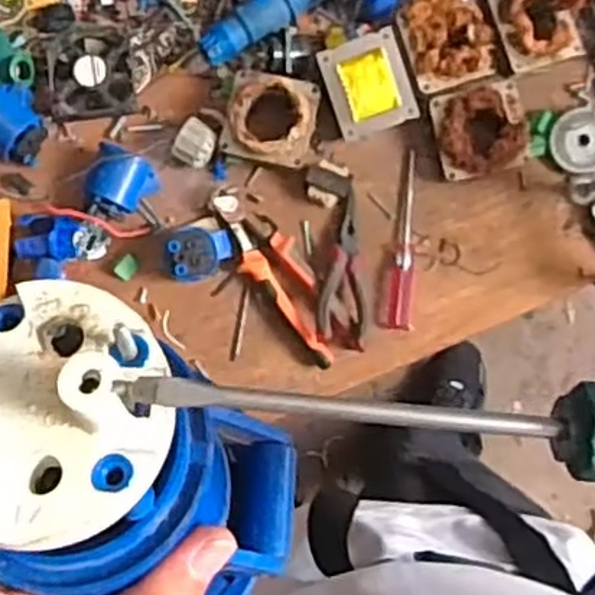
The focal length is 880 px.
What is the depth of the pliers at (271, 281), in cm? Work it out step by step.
Edges: (209, 205), (334, 354)
Real span across the view: about 18.5 cm
Span in the image = sqrt((334 - 209)^2 + (354 - 205)^2) = 194 px
Distance from the camera = focal length * real span / span in the image = 880 * 18.5 / 194 = 83.9 cm
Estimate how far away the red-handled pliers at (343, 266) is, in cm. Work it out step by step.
Edges: (350, 182), (350, 349)
Real span across the view: about 15.6 cm
Span in the image = 349 - 182 = 167 px
Distance from the camera = focal length * real span / span in the image = 880 * 15.6 / 167 = 82.2 cm
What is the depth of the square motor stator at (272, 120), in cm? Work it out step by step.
Edges: (272, 73), (272, 166)
Real span across the view: about 8.6 cm
Span in the image = 166 - 73 = 93 px
Distance from the camera = focal length * real span / span in the image = 880 * 8.6 / 93 = 81.4 cm
